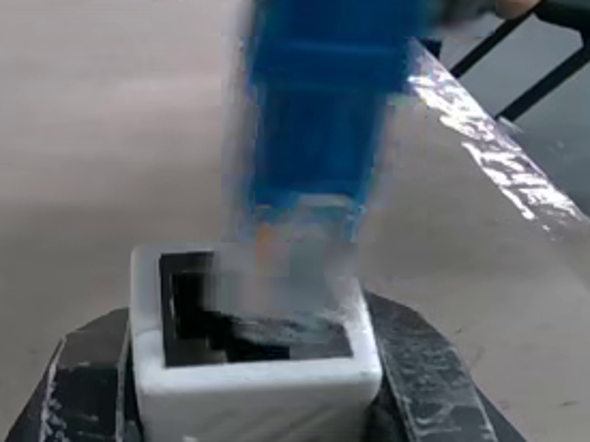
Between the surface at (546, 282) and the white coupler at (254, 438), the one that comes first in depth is the white coupler at (254, 438).
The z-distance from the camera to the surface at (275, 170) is 68mm.
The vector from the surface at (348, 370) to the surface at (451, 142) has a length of 203mm.
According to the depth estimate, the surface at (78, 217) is 195mm from the camera.
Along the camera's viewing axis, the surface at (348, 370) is 73mm out.
